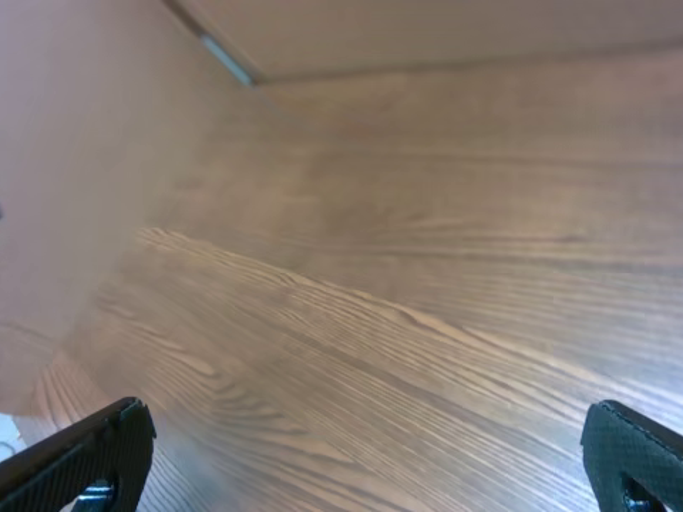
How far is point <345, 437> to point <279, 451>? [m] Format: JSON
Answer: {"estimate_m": 0.09}
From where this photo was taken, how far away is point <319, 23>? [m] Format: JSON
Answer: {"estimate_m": 0.75}
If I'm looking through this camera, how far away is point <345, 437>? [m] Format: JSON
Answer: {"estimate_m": 0.47}
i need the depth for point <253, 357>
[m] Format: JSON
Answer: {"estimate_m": 0.60}
